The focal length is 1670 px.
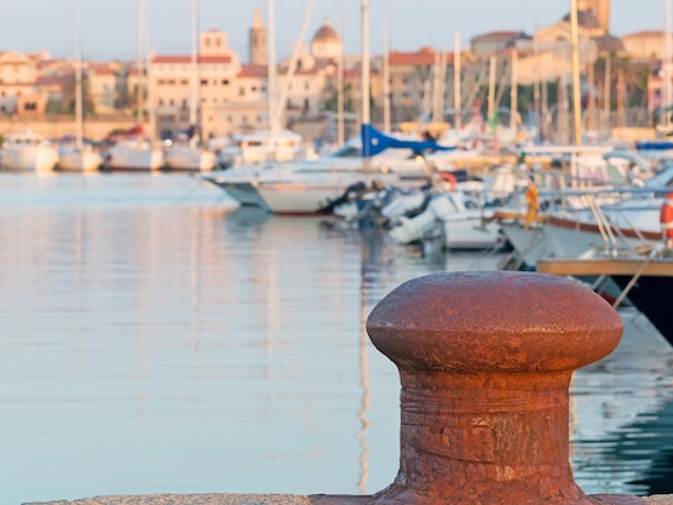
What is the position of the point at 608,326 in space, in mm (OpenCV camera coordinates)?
(959, 261, 5888)

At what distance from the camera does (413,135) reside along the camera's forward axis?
60.4 m

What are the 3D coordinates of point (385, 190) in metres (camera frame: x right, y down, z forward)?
(1.36, -1.71, 46.20)

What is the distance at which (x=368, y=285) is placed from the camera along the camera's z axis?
26972 mm

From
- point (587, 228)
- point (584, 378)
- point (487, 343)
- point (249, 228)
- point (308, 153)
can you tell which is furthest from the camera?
point (308, 153)

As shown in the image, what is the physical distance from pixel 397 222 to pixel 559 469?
32758mm

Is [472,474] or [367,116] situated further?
[367,116]

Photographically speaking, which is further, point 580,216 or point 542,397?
point 580,216

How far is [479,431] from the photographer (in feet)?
19.3

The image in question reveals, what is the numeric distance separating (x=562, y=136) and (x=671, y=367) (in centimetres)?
5141

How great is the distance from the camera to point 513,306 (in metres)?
5.76

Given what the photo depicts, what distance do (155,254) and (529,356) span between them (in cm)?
2959

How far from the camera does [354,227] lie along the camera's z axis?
4510cm

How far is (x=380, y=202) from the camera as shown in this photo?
45100 mm

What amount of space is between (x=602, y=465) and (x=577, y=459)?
0.24 metres

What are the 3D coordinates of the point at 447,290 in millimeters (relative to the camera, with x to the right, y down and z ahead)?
(392, 133, 5893)

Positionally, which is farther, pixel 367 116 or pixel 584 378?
pixel 367 116

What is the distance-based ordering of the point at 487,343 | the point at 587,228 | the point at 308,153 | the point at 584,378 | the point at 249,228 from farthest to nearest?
the point at 308,153
the point at 249,228
the point at 587,228
the point at 584,378
the point at 487,343

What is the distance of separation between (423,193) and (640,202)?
18877 millimetres

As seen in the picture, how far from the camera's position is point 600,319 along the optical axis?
5.88 m

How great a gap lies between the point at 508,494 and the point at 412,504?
0.35 metres

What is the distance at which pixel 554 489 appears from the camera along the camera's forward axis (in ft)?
19.6

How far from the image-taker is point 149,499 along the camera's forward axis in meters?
6.53
